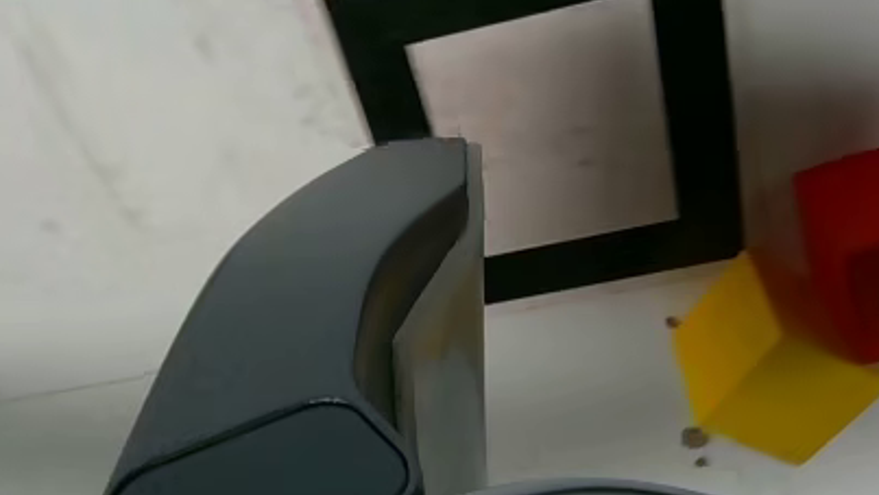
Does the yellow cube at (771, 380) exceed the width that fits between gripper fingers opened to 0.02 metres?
yes
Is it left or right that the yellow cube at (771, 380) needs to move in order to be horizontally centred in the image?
left
